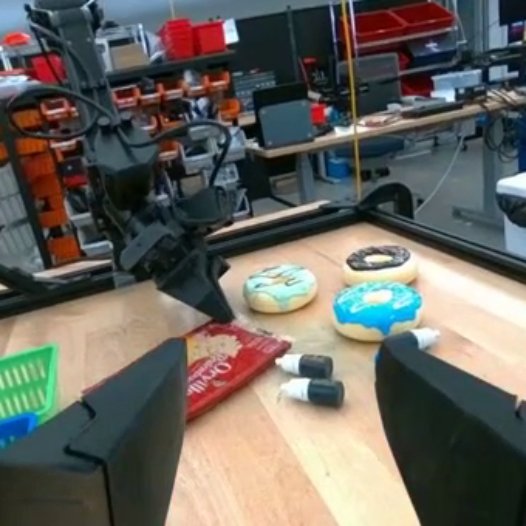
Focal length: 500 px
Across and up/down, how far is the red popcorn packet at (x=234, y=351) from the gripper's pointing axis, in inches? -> Left: 0.3 in, down: 6.9 in
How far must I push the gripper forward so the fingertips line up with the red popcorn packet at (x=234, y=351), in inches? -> About 12.2 in
